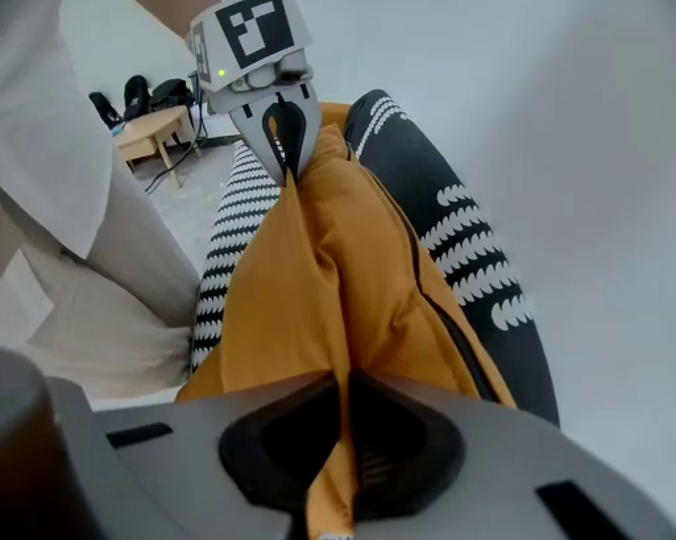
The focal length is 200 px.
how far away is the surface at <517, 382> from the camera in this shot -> 21.1 cm
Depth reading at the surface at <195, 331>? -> 45.7 cm
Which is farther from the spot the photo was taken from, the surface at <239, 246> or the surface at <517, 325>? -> the surface at <239, 246>
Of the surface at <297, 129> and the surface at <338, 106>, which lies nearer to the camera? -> the surface at <297, 129>
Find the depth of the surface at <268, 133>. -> 16.6 cm
